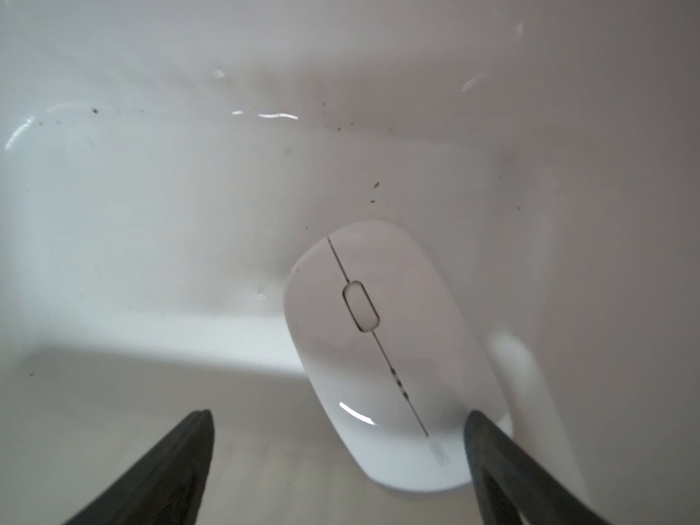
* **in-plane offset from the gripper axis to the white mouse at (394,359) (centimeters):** 2 to the right, 2 up
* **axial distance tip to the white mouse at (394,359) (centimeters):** 1
